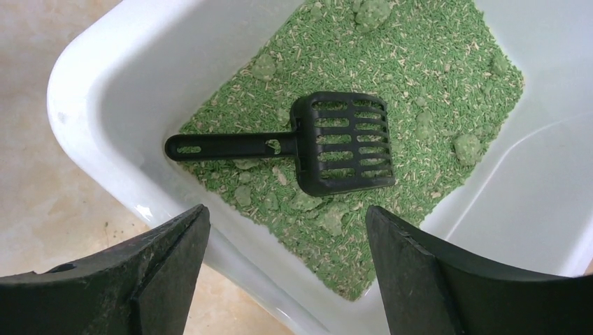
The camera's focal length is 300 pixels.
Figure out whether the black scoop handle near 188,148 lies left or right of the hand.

left

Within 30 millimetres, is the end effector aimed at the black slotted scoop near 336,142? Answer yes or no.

no

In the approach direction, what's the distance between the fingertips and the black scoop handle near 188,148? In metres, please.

0.099

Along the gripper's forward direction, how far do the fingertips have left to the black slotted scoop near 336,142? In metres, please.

0.121

